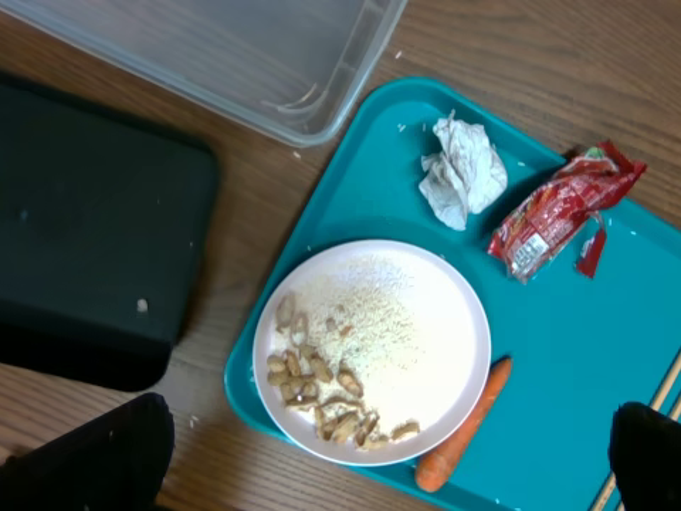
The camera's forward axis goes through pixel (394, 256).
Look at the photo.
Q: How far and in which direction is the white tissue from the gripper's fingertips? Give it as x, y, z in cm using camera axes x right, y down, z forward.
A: (5.3, -8.6, 23.2)
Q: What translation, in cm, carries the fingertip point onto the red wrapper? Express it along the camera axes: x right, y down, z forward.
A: (15.3, -9.0, 25.6)
